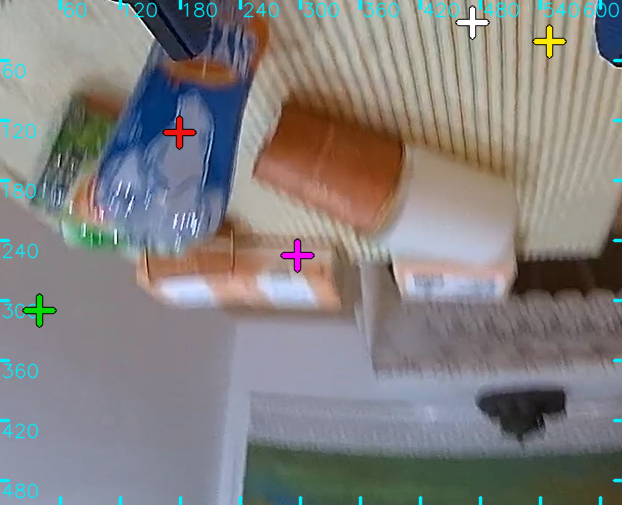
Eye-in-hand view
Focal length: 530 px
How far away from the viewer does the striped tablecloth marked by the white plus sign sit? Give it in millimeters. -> Approximately 257 mm
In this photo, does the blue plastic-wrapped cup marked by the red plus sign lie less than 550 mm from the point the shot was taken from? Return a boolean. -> True
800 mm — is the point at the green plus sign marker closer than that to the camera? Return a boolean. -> False
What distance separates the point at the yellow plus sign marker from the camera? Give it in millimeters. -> Approximately 257 mm
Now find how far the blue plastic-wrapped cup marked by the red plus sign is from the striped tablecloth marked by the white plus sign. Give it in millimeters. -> Approximately 163 mm
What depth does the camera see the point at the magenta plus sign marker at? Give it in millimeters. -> Approximately 556 mm
